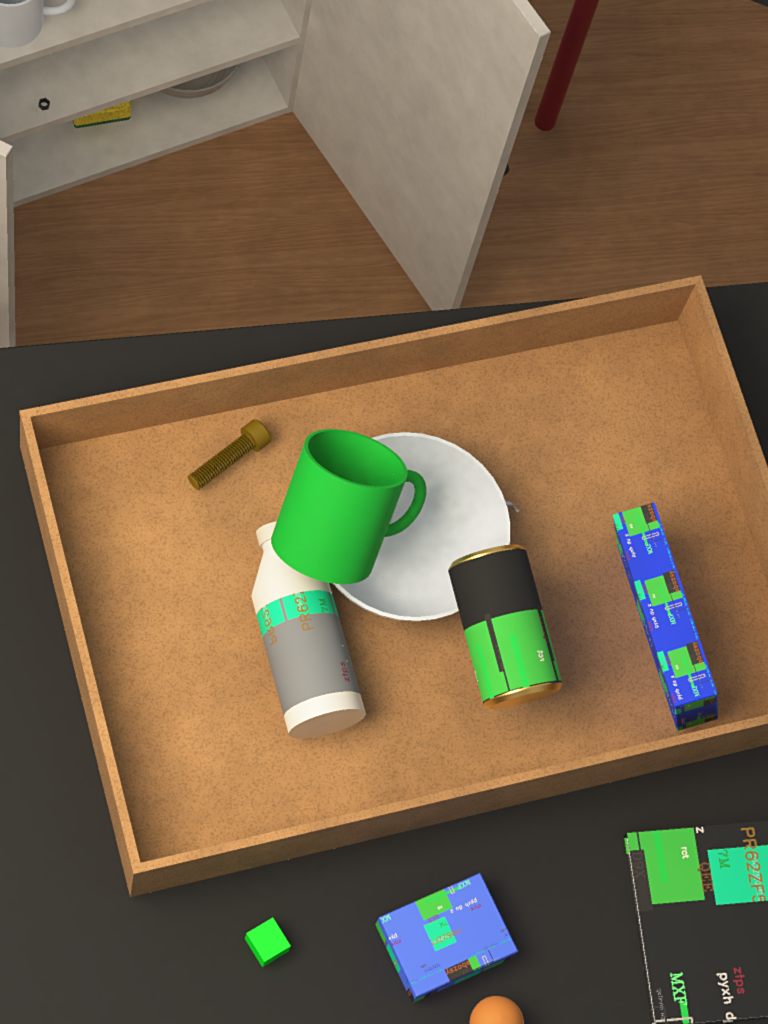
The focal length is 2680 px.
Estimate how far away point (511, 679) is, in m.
2.13
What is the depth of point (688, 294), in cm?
233.7
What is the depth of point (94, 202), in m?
3.39
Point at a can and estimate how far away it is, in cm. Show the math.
Location: (504, 626)
Opposite edges: (484, 549), (525, 702)
Span in the image = sqrt((525 - 484)**2 + (702 - 549)**2) = 158 px
Real span ~ 12.7 cm
Depth = focal length * real span / span in the image = 2680 * 12.7 / 158 = 215.4 cm
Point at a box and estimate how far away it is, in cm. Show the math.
Location: (446, 937)
Opposite edges: (393, 961), (499, 913)
Span in the image = sqrt((499 - 393)**2 + (961 - 913)**2) = 116 px
Real span ~ 9.3 cm
Depth = focal length * real span / span in the image = 2680 * 9.3 / 116 = 214.9 cm
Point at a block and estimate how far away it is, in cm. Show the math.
Location: (267, 942)
Opposite edges: (258, 927), (276, 957)
Span in the image = sqrt((276 - 258)**2 + (957 - 927)**2) = 35 px
Real span ~ 2.8 cm
Depth = focal length * real span / span in the image = 2680 * 2.8 / 35 = 214.4 cm
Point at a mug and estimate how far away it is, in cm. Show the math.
Location: (342, 506)
Opposite edges: (325, 581), (375, 440)
Span in the image = sqrt((375 - 325)**2 + (581 - 440)**2) = 150 px
Real span ~ 12.5 cm
Depth = focal length * real span / span in the image = 2680 * 12.5 / 150 = 223.3 cm
